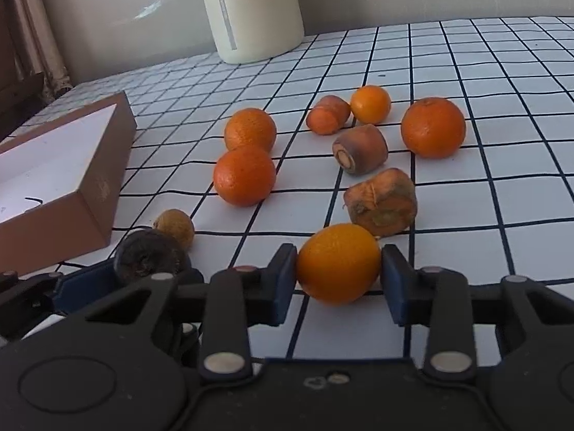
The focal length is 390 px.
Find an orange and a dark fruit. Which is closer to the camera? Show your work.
Orange: pixel (338, 262), depth ≈ 12.6 cm
Dark fruit: pixel (146, 252), depth ≈ 17.1 cm
Compare the depths: 12.6 < 17.1
Closer: orange
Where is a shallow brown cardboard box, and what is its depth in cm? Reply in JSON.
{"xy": [68, 227], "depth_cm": 21.0}
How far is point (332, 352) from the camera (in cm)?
14.5
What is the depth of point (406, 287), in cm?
9.7
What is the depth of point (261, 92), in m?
0.414
